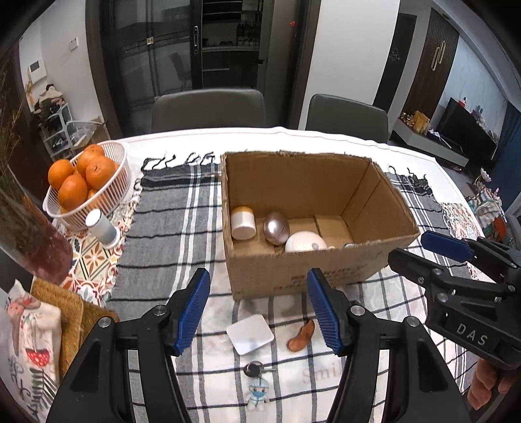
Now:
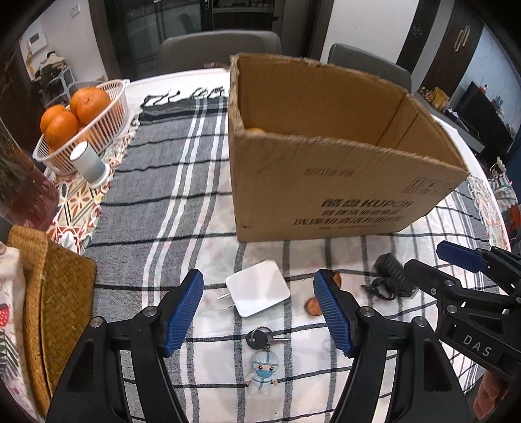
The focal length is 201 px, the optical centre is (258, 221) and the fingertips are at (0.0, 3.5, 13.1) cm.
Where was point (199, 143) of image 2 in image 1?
[196, 214]
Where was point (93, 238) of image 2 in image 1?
[113, 293]
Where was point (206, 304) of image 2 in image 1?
[212, 346]
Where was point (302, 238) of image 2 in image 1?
[282, 294]
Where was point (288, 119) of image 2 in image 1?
[270, 197]
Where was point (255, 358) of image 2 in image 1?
[251, 383]
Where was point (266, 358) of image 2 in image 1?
[259, 383]
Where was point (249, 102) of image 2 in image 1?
[237, 188]
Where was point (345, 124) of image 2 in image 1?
[317, 196]
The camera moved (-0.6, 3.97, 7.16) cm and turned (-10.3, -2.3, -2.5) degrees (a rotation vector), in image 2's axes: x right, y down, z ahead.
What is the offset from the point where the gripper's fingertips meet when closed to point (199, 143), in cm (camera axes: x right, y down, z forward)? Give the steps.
Match in image 1: (196, 214)
Lens distortion: too large to triangulate
Depth by eye: about 29.0 cm
Right of the camera: about -9.3 cm
Down from the camera: about -12.3 cm
Offset = (right, down, depth) - fingertips = (-9.3, -12.3, 29.0) - (0.0, 3.5, 13.1) = (-9.3, -15.8, 15.9) cm
Would closing now pinch that exact spot? no
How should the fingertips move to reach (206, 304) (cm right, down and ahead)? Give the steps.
Match in image 1: (212, 346)
Lens distortion: too large to triangulate
Depth by eye: about 19.5 cm
Right of the camera: about -5.4 cm
Down from the camera: about 8.8 cm
Offset = (right, down, depth) - fingertips = (-5.4, 8.8, 19.5) - (0.0, 3.5, 13.1) = (-5.4, 5.3, 6.4) cm
Would closing now pinch that exact spot? no
